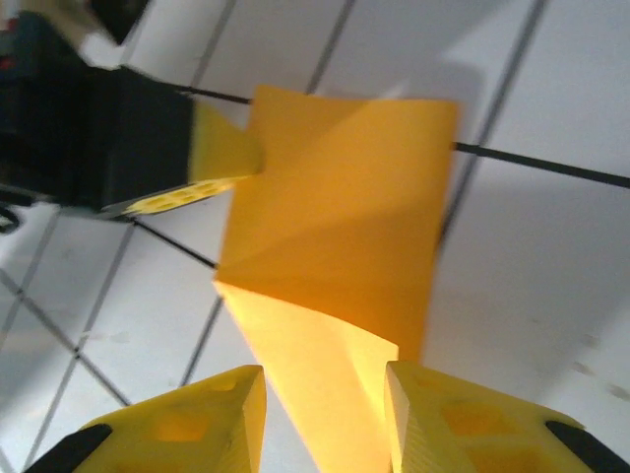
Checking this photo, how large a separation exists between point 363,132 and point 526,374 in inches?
4.83

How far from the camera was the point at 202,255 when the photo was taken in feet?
0.762

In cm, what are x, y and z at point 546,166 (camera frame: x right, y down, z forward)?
(9.3, -3.0, 15.4)

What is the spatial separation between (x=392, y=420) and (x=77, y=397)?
256 mm

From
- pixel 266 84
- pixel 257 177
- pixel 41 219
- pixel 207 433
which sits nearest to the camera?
pixel 207 433

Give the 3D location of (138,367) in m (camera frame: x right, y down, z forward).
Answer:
(-0.109, 0.078, 0.238)

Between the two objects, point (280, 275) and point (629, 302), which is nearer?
point (629, 302)

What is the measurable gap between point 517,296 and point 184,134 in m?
0.148

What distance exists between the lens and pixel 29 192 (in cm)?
14.1

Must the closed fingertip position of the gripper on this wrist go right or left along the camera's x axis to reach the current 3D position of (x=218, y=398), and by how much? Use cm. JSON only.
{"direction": "left", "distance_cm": 2.0}

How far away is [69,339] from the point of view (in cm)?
27.6

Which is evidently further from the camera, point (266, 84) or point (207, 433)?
point (266, 84)

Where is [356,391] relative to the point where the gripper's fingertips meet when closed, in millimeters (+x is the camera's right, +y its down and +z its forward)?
(16, 30, 72)

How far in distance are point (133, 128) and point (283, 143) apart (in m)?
0.071

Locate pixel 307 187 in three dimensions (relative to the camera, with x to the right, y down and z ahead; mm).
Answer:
(-3, -26, 190)

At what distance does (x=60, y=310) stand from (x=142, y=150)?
200 millimetres

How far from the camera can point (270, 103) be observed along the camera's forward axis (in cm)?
20.8

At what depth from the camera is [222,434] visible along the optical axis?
6.1cm

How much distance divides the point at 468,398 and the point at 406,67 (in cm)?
17.0

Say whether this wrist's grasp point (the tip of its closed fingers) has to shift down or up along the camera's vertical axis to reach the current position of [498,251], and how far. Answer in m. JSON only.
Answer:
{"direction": "up", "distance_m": 0.030}

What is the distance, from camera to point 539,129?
158 millimetres

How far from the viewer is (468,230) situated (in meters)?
0.163

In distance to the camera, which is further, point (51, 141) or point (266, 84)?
point (266, 84)

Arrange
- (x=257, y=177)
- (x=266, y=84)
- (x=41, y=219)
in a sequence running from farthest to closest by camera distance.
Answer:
(x=41, y=219) > (x=266, y=84) > (x=257, y=177)

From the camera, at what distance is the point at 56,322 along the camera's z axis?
28.9 centimetres

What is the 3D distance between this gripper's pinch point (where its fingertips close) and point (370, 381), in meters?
0.076

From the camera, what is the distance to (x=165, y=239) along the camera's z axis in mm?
251
